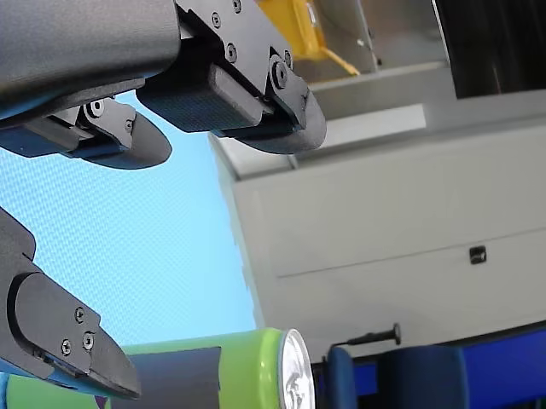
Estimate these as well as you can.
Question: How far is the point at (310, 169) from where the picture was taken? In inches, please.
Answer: about 99.6 inches

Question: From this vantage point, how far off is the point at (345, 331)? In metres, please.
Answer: about 2.687 metres

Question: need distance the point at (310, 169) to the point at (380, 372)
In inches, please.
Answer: about 38.5 inches

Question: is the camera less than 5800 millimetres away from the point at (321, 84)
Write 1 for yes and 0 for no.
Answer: 1

